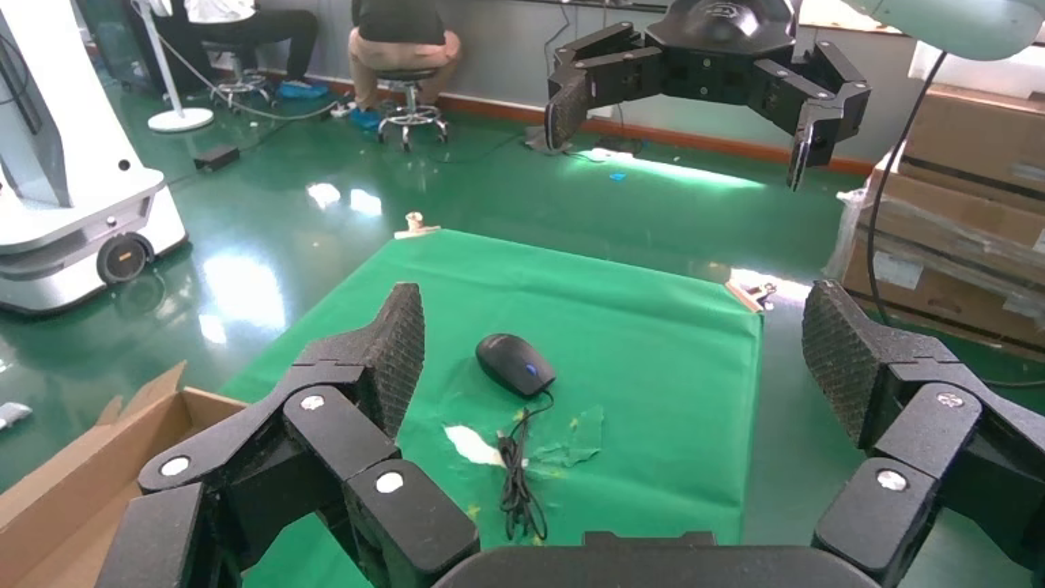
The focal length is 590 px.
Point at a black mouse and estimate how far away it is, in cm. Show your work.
Position in the image: (513, 364)
Endpoints: (483, 339), (547, 389)
Apparent size = sqrt((547 - 483)**2 + (389 - 339)**2) = 81 px
Physical size ~ 9.8 cm
Depth = focal length * physical size / apparent size = 590 * 9.8 / 81 = 71.4 cm
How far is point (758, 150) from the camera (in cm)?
280.9
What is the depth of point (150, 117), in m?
2.84
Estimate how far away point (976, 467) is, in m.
0.10
